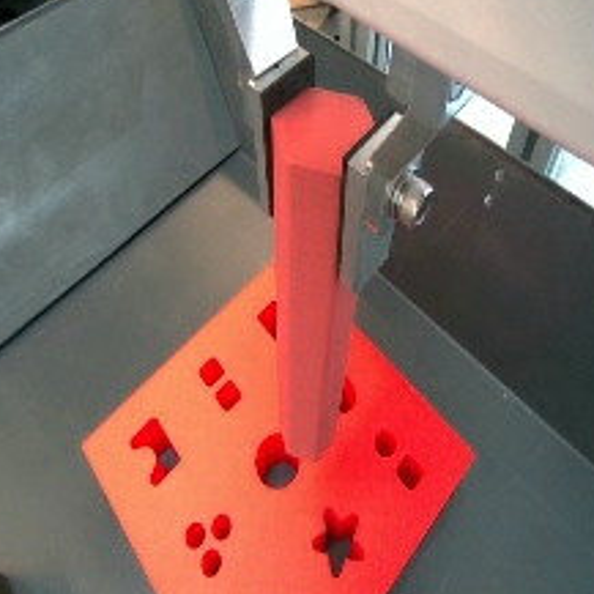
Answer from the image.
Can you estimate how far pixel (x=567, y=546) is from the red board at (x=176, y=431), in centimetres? Approx. 33 centimeters.
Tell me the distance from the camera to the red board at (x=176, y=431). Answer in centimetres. Approx. 35 centimeters.
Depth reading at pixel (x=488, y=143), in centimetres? Approx. 31 centimeters.
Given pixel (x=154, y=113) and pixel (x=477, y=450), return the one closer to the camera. Pixel (x=477, y=450).
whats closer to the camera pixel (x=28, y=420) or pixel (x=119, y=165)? Pixel (x=28, y=420).
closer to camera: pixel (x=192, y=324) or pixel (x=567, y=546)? Pixel (x=567, y=546).
